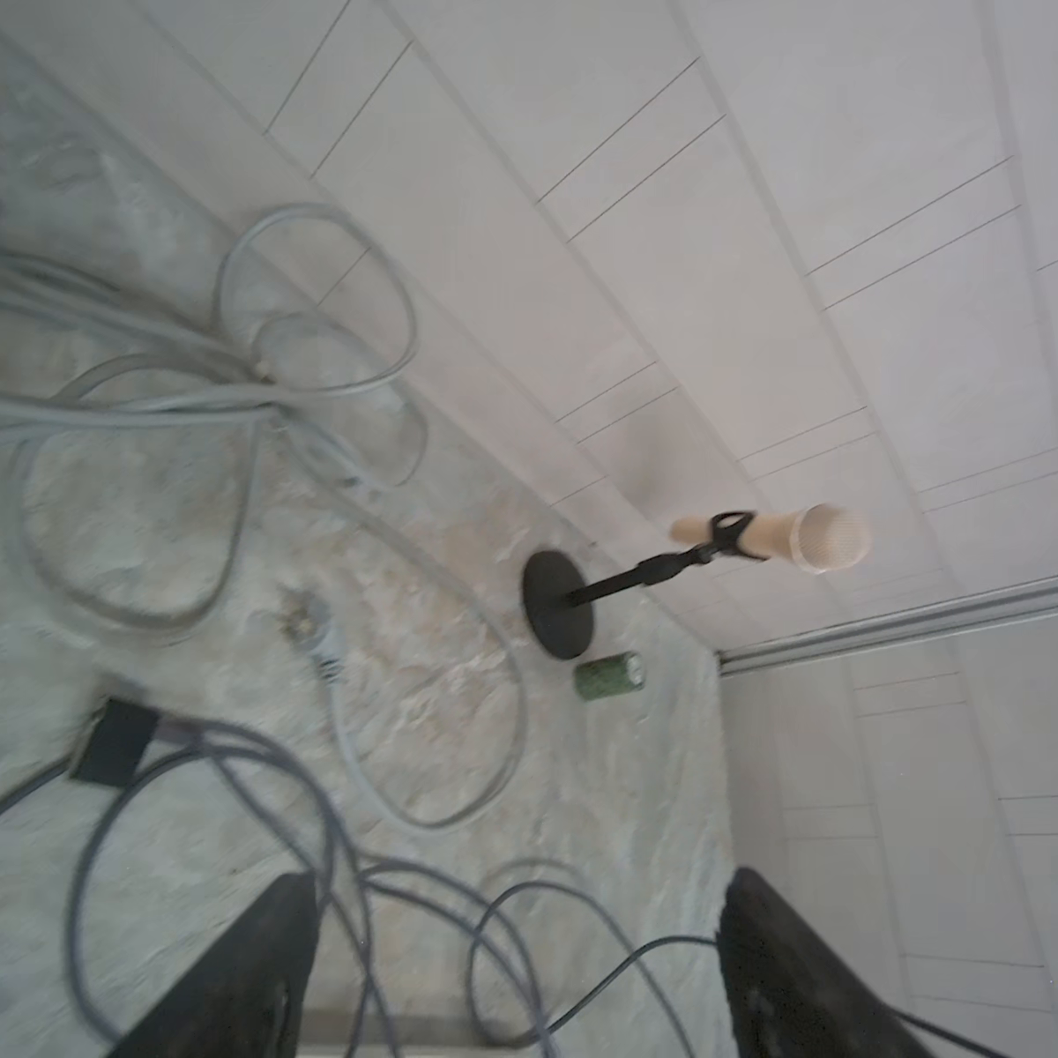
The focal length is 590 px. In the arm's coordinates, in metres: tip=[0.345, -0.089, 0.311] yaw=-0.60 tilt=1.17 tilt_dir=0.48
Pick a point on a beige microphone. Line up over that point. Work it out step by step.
Beige microphone: pixel (822, 538)
Where the gripper would land: (38, 889)
Offset right in the image: about 0.346 m
Offset up in the image: about 0.208 m
Image right, in the arm's axes = (cos(yaw), sin(yaw)) = (cos(-0.60), sin(-0.60)) = (0.825, -0.565)
Image up, in the arm's axes = (-sin(yaw), cos(yaw)) = (0.565, 0.825)
Move = offset right * image right + offset up * image up = 0.346 * (0.825, -0.565) + 0.208 * (0.565, 0.825) = (0.403, -0.024) m
Target = tip + move = (0.345, -0.089) + (0.403, -0.024) = (0.748, -0.113) m
Length of the move = sqrt(0.403^2 + (-0.024)^2) = 0.404 m
Lined up before the move (within 0.02 m)? 0.404 >= 0.02, so no
